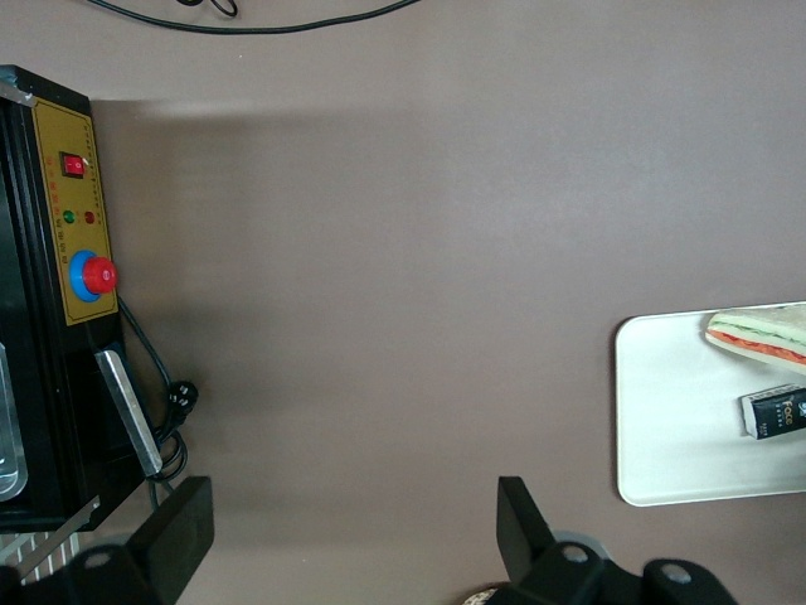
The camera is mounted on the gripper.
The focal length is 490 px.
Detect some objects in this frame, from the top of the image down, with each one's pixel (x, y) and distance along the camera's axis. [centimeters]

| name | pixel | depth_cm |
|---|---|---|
| sandwich | [776, 335] | 53.8 |
| black power cable | [181, 396] | 57.3 |
| small black box | [778, 411] | 59.8 |
| white rectangular tray | [681, 436] | 62.8 |
| black yellow electric machine | [74, 436] | 46.5 |

